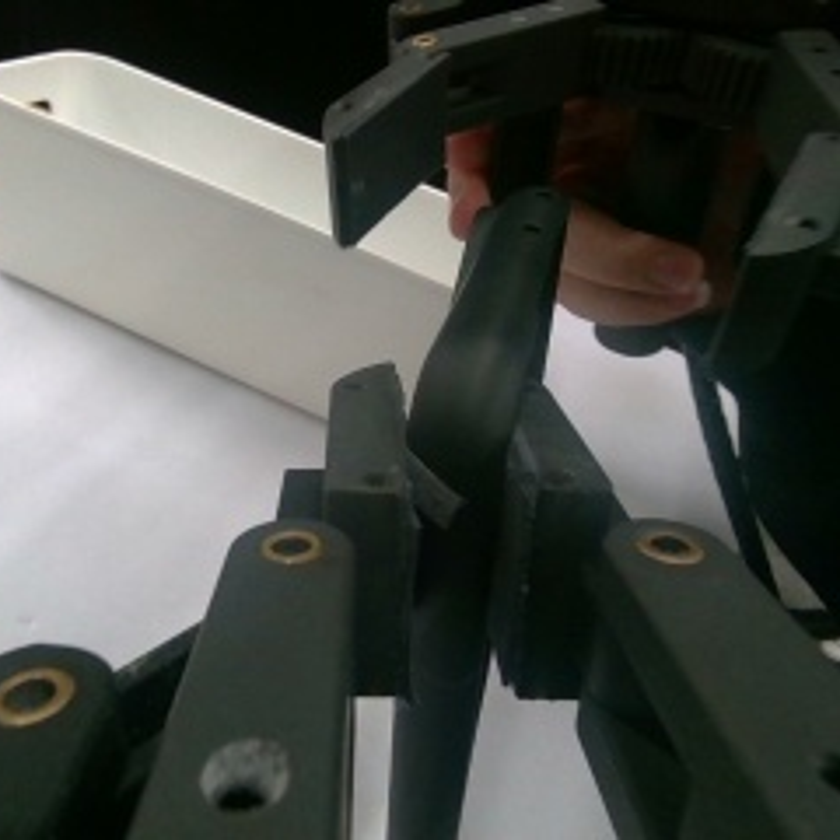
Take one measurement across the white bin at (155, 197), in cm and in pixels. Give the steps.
Real span ≈ 12.5 cm
Edge pixels: (148, 337), (240, 114)
Apparent span = sqrt((240 - 148)^2 + (337 - 114)^2) = 241 px
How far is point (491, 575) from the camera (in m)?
0.093
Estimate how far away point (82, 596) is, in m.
0.258
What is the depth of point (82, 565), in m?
0.268
